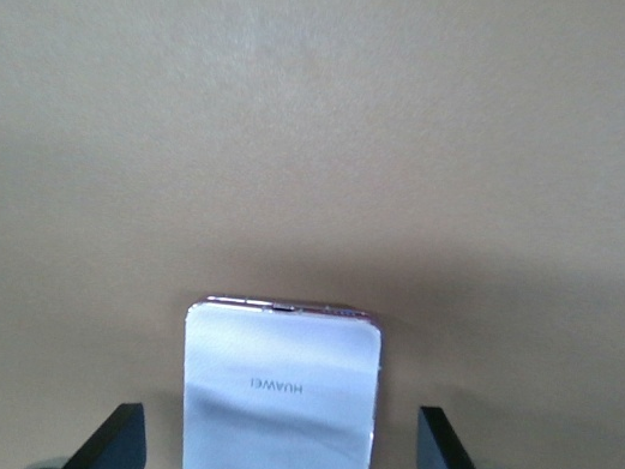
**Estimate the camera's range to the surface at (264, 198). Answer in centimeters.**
18.1 cm

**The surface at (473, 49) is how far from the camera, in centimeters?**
16.9 cm

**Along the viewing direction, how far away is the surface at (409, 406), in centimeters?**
18.8 cm

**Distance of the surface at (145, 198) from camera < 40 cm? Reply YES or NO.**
YES

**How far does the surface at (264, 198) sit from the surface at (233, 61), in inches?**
2.1 in

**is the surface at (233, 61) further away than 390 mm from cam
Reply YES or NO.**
NO

